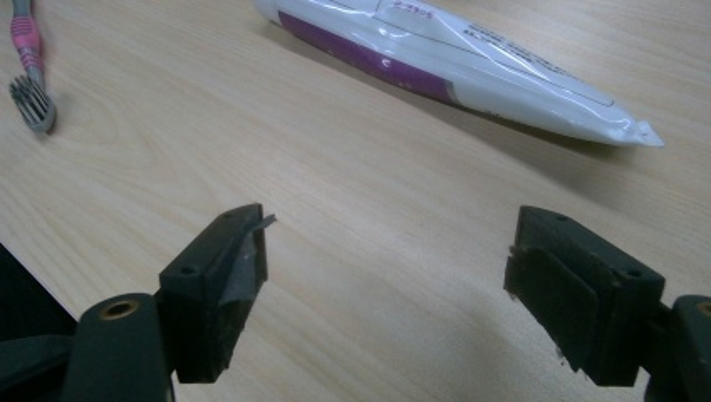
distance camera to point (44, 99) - 19 centimetres
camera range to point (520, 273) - 9 centimetres
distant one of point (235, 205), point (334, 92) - Point (334, 92)
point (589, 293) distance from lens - 7 centimetres
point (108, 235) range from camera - 15 centimetres
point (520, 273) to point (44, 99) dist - 23 centimetres
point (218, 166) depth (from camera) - 17 centimetres
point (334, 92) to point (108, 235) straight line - 12 centimetres
